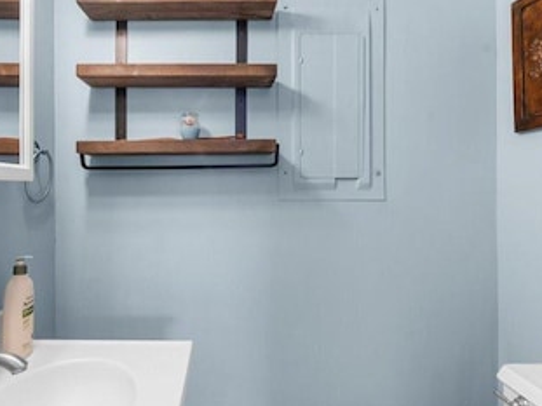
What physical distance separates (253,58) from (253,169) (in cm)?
37

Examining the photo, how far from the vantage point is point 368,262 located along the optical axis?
57.1 inches

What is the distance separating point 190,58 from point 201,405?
3.75ft

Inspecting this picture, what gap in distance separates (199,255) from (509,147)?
3.46ft

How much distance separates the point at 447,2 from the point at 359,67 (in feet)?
1.20

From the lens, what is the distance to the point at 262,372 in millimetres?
1422

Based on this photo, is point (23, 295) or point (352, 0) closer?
point (23, 295)

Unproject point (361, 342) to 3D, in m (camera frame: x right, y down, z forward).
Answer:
(0.29, 0.46, 1.46)

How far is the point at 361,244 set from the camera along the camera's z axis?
1.45 meters

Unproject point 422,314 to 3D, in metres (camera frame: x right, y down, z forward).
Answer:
(0.49, 0.36, 1.48)

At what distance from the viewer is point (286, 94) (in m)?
1.38

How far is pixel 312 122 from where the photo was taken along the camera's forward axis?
1403mm

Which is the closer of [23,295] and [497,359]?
[23,295]

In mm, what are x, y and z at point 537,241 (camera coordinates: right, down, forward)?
(762, 107, 1326)

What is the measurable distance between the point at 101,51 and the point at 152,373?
39.6 inches

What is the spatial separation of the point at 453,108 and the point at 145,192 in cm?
106

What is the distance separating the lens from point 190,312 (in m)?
1.39

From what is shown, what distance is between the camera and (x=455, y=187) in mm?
1481

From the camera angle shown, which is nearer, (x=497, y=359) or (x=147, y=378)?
(x=147, y=378)

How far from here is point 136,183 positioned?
135cm

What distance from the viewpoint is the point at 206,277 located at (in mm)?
1388
